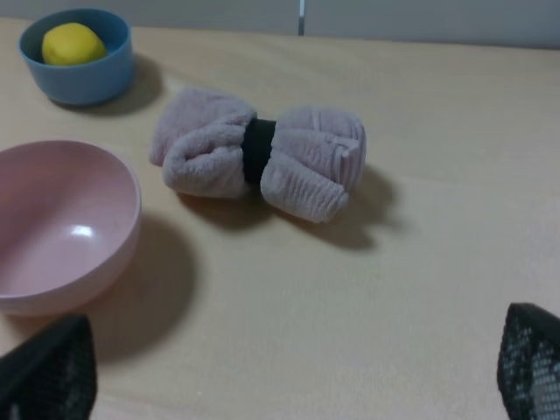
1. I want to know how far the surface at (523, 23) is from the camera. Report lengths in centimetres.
65.0 centimeters.
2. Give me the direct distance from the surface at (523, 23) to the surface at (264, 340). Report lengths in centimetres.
50.9 centimeters.
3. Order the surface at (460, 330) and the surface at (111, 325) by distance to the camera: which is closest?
The surface at (111, 325).
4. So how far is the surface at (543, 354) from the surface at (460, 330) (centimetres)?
33.3 centimeters.
